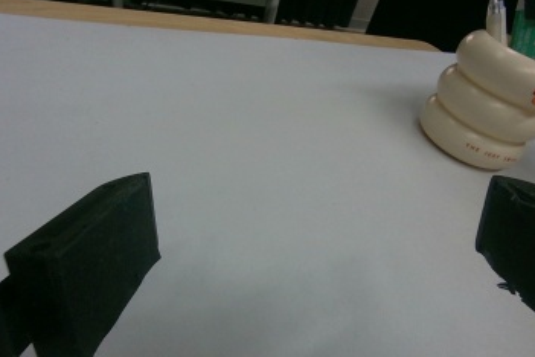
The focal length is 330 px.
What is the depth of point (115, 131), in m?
0.208
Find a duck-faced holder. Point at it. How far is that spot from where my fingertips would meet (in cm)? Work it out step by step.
Where the fingertips would meet: at (315, 193), depth ≈ 11.2 cm
Duck-faced holder: at (503, 89), depth ≈ 25.9 cm
Ahead = object depth - fingertip depth = 25.9 - 11.2 = 14.7 cm
Right of the fingertips ≈ 16.4 cm
Down from the fingertips ≈ -7.4 cm
Total distance = sqrt(ahead^2 + right^2 + down^2) = sqrt(14.7^2 + 16.4^2 + (-7.4)^2) = 23.2 cm
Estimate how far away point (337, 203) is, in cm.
21.8
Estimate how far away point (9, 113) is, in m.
0.194
